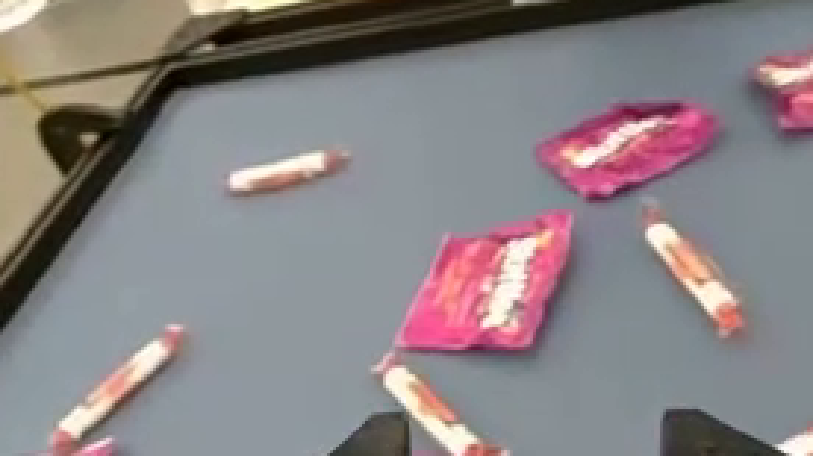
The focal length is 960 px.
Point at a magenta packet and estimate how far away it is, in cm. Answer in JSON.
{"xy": [634, 142], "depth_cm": 51.1}
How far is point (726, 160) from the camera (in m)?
0.482
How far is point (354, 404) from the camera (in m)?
0.437
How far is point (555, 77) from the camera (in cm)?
58.9
